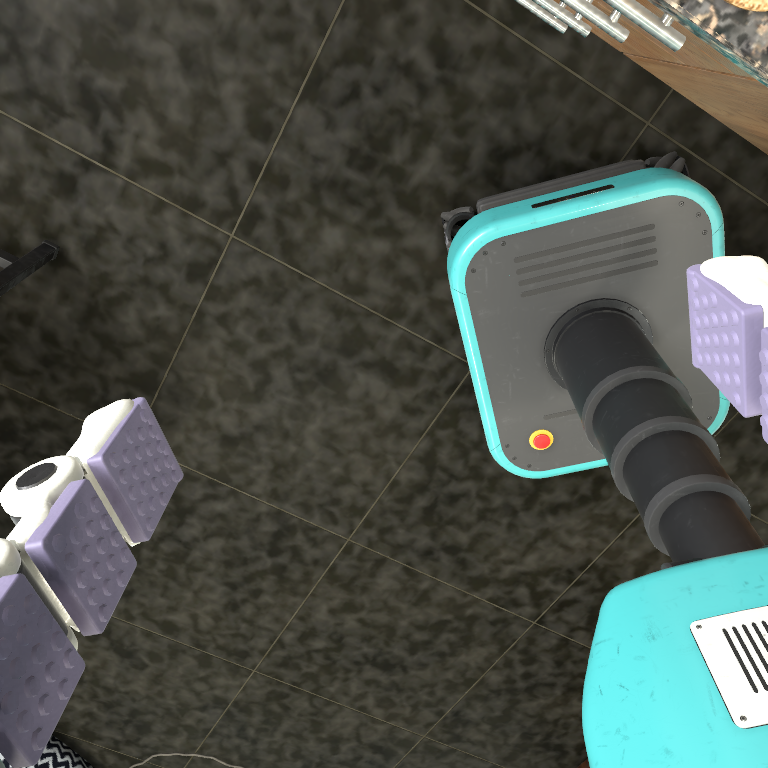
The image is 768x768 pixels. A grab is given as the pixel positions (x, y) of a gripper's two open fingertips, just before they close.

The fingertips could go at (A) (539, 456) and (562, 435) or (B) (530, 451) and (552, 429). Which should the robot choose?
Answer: B

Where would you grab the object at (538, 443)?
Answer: [[527, 443], [554, 435]]

